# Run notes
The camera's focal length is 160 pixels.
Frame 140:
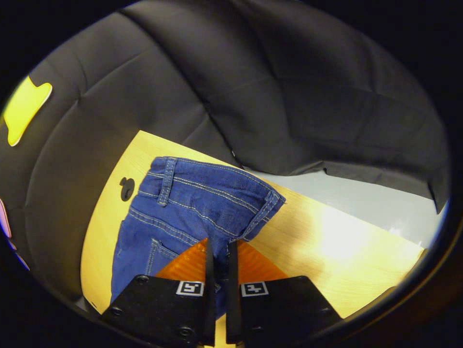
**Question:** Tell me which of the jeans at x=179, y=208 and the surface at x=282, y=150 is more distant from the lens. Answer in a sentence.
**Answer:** Looking at the jeans at x=179, y=208 and the surface at x=282, y=150, the one further back is the surface at x=282, y=150.

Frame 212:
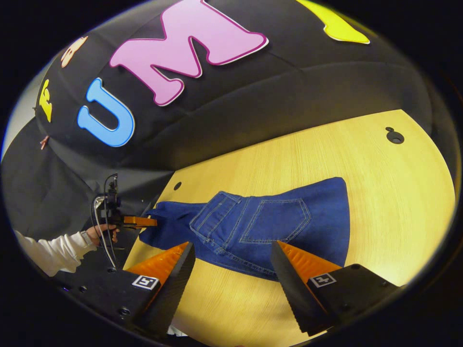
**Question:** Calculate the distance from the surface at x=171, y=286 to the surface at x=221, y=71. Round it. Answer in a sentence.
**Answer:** The distance of the surface at x=171, y=286 from the surface at x=221, y=71 is about 45 centimeters.

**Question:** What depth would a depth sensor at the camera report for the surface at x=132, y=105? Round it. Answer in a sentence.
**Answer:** From the lens, the surface at x=132, y=105 is about 40 centimeters away.

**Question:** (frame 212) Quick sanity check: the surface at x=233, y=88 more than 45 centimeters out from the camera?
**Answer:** no

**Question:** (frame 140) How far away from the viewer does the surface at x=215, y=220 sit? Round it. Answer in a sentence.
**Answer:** Looking through the camera, the surface at x=215, y=220 is about 14 centimeters away.

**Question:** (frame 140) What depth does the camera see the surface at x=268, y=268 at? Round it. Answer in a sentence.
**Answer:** Seen from the camera, the surface at x=268, y=268 lies at a depth of 8 centimeters.

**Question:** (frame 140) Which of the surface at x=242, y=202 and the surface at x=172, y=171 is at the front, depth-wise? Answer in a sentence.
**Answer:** Out of the surface at x=242, y=202 and the surface at x=172, y=171, closest to the camera is the surface at x=242, y=202.

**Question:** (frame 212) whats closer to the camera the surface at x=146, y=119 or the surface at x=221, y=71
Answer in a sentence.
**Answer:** Between the surface at x=146, y=119 and the surface at x=221, y=71, the one more in the foreground is the surface at x=221, y=71.

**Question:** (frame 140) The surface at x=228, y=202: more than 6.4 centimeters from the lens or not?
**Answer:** yes

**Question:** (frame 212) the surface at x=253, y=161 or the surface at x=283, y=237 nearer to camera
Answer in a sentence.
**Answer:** Measured from the camera, the closer of the surface at x=253, y=161 and the surface at x=283, y=237 is the surface at x=283, y=237.

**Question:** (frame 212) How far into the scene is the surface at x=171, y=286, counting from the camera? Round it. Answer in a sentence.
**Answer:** From where the picture was taken, the surface at x=171, y=286 is about 7 centimeters away.

